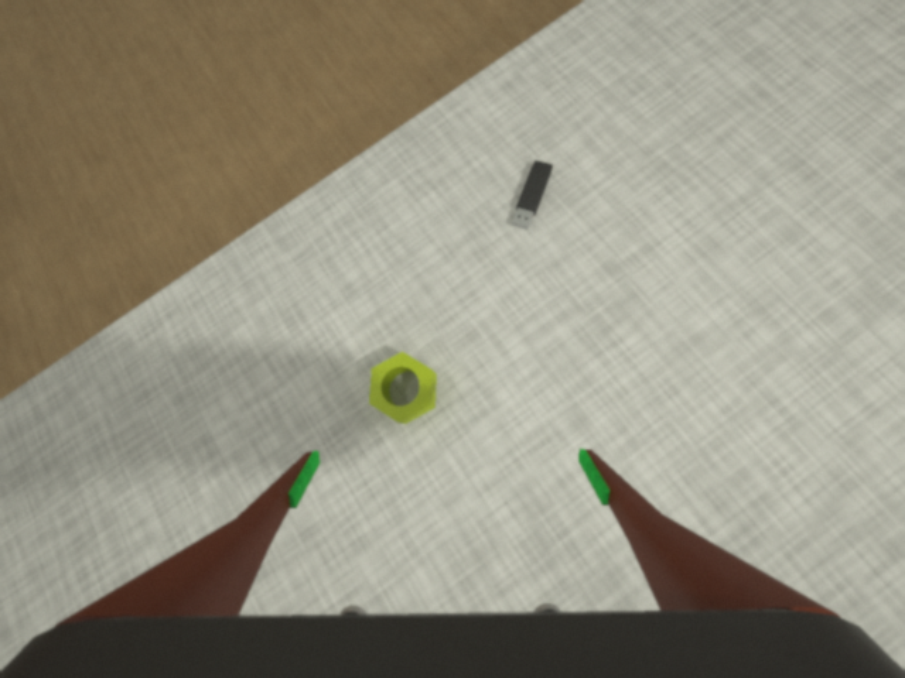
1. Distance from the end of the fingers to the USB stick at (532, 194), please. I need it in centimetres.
20.6
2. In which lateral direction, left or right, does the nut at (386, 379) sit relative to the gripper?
left
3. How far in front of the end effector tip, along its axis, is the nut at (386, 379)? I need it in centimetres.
11.2
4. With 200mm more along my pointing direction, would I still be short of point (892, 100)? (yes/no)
No
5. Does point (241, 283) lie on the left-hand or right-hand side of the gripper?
left
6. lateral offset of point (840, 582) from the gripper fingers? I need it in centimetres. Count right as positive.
20.9
